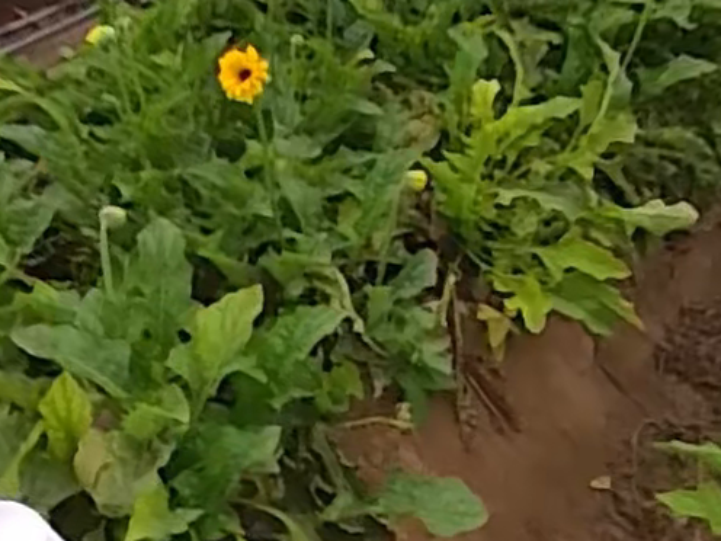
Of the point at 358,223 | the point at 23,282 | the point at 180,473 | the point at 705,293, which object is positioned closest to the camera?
the point at 180,473

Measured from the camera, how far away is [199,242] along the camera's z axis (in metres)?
1.243

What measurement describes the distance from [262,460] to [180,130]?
2.108 feet

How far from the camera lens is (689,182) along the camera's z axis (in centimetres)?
194.3

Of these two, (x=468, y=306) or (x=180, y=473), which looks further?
(x=468, y=306)

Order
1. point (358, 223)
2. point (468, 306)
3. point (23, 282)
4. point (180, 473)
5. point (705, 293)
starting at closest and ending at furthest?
point (180, 473) → point (23, 282) → point (358, 223) → point (468, 306) → point (705, 293)

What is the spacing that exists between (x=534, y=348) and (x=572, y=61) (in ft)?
1.712

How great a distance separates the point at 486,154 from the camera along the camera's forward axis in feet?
5.357

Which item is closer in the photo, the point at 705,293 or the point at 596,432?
the point at 596,432

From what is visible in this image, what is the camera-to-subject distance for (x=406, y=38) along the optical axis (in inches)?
75.38

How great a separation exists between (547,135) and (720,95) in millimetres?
519

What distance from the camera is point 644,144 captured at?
5.657 ft

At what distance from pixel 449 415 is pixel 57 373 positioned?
62.8 cm

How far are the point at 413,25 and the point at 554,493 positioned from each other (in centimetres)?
90.0

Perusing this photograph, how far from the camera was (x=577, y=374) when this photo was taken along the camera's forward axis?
178.7cm

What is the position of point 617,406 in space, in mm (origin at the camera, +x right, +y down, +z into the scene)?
(459, 243, 1800)

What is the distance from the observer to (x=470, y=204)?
148.5cm

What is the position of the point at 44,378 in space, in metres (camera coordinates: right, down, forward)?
(-0.334, 0.114, 1.059)

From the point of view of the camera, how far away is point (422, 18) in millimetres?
1927

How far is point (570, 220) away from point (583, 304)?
0.421 ft

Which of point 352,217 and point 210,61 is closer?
point 352,217

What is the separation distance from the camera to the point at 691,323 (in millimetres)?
2011

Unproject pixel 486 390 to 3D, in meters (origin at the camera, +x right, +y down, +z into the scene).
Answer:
(0.198, 0.189, 1.586)
